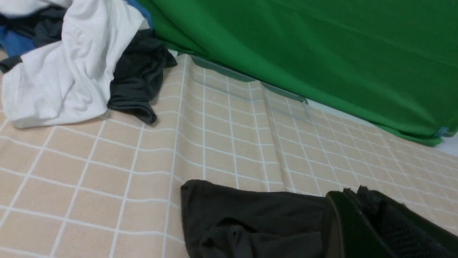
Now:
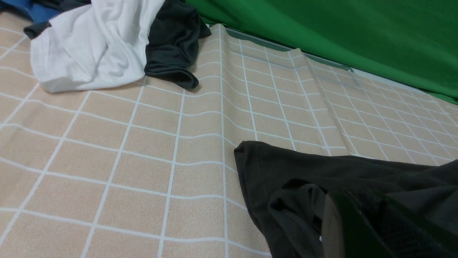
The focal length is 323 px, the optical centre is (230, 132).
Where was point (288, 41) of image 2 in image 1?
[251, 72]
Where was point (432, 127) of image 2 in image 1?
[368, 161]
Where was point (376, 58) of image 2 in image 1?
[328, 93]
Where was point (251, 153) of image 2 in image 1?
[194, 192]
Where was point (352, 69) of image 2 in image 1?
[307, 101]
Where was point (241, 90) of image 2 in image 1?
[198, 123]
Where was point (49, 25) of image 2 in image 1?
[21, 60]
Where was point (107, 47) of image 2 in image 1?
[74, 83]
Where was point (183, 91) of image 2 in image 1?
[142, 125]
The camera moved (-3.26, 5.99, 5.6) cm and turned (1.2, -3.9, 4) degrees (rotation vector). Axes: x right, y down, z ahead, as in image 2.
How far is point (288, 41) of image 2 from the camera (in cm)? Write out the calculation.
In image 1: (251, 72)
Lens distortion: small
Corrected for the turn = (251, 72) rotated by (-1.2, 3.9, -4) degrees = (269, 77)
Disparity in y = 77 - 41 = 36 px
Pixels from centre = 77 - 132 = -55 px
Depth = (focal length * move down - pixels from centre * move ahead) / disparity = (323 * 5.99 - (-55) * 5.6) / 36 = (1934.77 - (-308)) / 36 = 2242.77 / 36 = 62.3 cm
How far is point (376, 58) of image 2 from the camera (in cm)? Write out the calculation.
In image 1: (328, 93)
Lens distortion: small
Corrected for the turn = (328, 93) rotated by (-1.2, 3.9, -4) degrees = (349, 91)
Disparity in y = 91 - 58 = 33 px
Pixels from centre = 91 - 132 = -41 px
Depth = (focal length * move down - pixels from centre * move ahead) / disparity = (323 * 5.99 - (-41) * 5.6) / 33 = (1934.77 - (-229.6)) / 33 = 2164.37 / 33 = 65.6 cm
